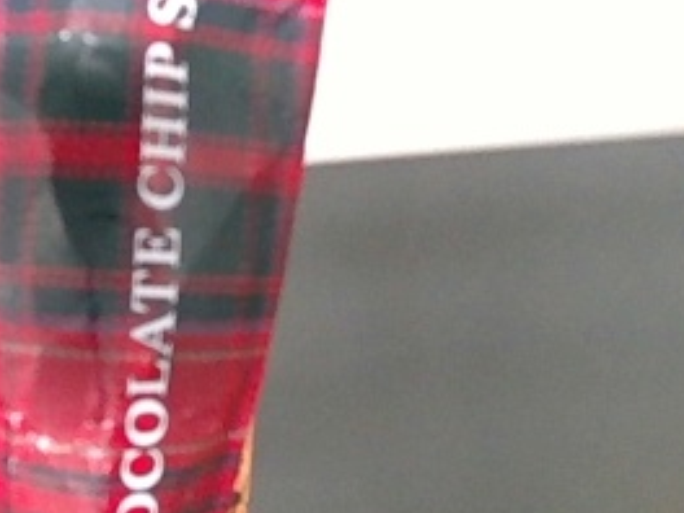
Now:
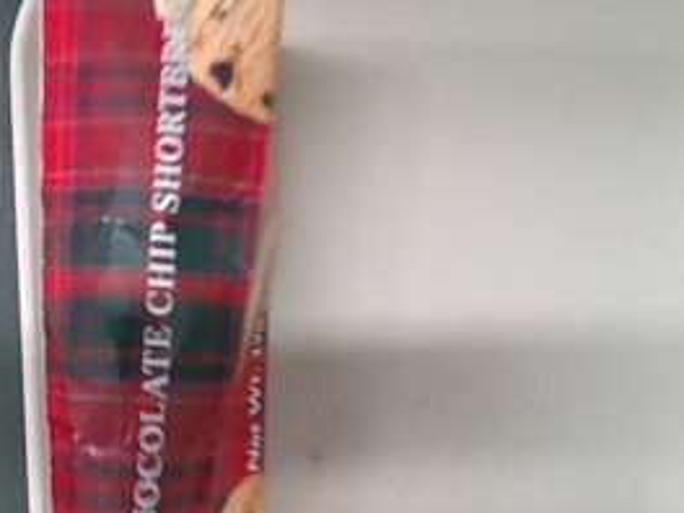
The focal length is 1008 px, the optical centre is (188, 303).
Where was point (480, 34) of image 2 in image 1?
out of view
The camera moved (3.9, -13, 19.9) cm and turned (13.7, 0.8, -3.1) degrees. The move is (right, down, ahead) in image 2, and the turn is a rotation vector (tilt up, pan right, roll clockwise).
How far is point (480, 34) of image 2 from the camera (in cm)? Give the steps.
In image 1: out of view, so can't triangulate
Depth by eye: about 24.4 cm
